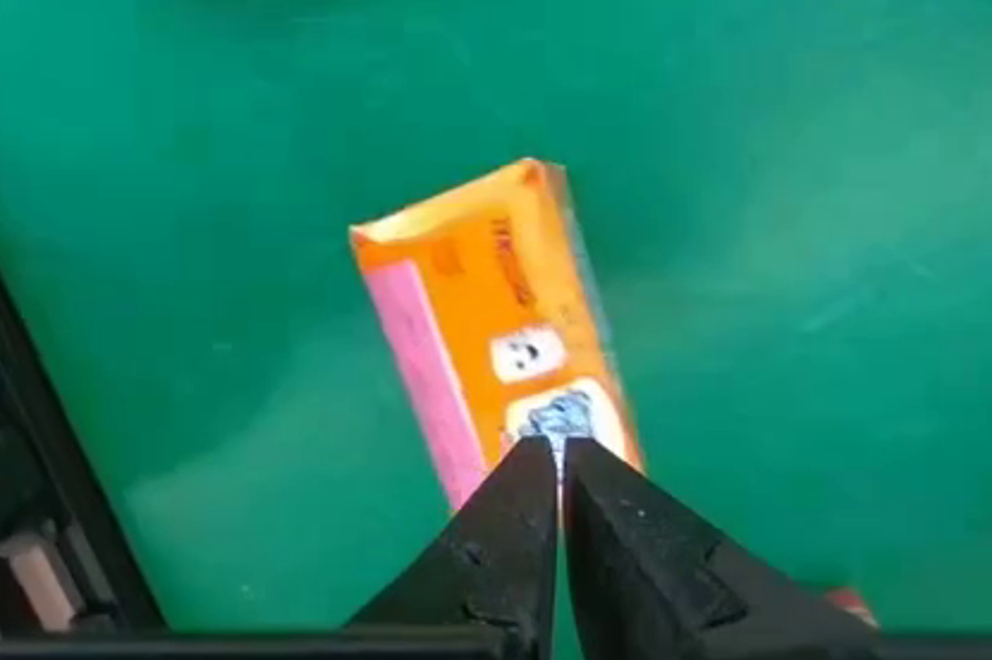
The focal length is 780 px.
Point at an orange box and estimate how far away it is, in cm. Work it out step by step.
Pixel: (472, 259)
Endpoints: (398, 365), (598, 309)
Size in pixels = sqrt((598 - 398)^2 + (365 - 309)^2) = 208 px
Real size: about 4.2 cm
Depth = focal length * real size / size in pixels = 780 * 4.2 / 208 = 15.8 cm
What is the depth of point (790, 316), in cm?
26.9
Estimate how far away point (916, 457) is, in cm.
27.6
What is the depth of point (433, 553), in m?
0.071
